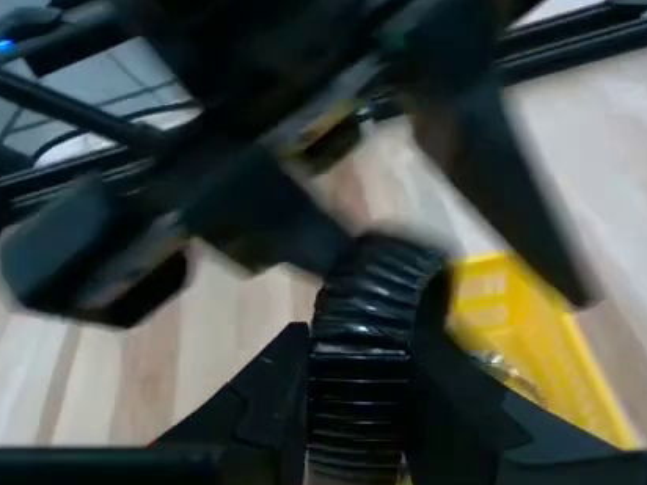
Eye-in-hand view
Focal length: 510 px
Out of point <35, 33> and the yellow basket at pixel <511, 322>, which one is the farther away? point <35, 33>
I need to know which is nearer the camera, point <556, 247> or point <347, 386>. point <347, 386>
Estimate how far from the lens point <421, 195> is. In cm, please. 42.7 cm
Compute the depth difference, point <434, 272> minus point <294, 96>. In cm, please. -2.5 cm
